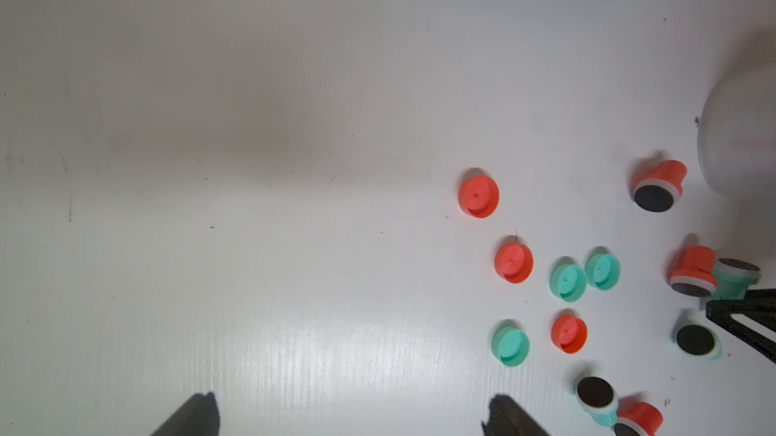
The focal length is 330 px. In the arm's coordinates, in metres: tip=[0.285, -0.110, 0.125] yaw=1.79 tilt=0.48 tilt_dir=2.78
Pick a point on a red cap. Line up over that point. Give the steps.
Red cap: pixel (480, 189)
Going straight down, the gripper lands at: (302, 297)
Offset right in the picture ≈ 0.120 m
Offset up in the picture ≈ 0.062 m
Picture right, in the arm's axes = (cos(yaw), sin(yaw)) = (cos(1.79), sin(1.79)) = (-0.217, 0.976)
Picture up, in the arm's axes = (-sin(yaw), cos(yaw)) = (-0.976, -0.217)
Move = offset right × picture right + offset up × picture up = 0.120 × (-0.217, 0.976) + 0.062 × (-0.976, -0.217) = (-0.087, 0.104) m
Target = tip + move = (0.285, -0.110) + (-0.087, 0.104) = (0.198, -0.006) m
Distance to move = √((-0.087)² + 0.104²) = 0.136 m
Lined up before the move (within 0.02 m)? 0.136 ≥ 0.02, so no
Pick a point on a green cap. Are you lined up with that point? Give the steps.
Green cap: pixel (602, 269)
Going straight down, the gripper lands at: (302, 297)
Offset right in the picture ≈ 0.231 m
Offset up in the picture ≈ 0.004 m
Picture right, in the arm's axes = (cos(yaw), sin(yaw)) = (cos(1.79), sin(1.79)) = (-0.217, 0.976)
Picture up, in the arm's axes = (-sin(yaw), cos(yaw)) = (-0.976, -0.217)
Move = offset right × picture right + offset up × picture up = 0.231 × (-0.217, 0.976) + 0.004 × (-0.976, -0.217) = (-0.054, 0.225) m
Target = tip + move = (0.285, -0.110) + (-0.054, 0.225) = (0.231, 0.115) m
Distance to move = √((-0.054)² + 0.225²) = 0.231 m
Lined up (within 0.02 m)? 0.231 ≥ 0.02, so no
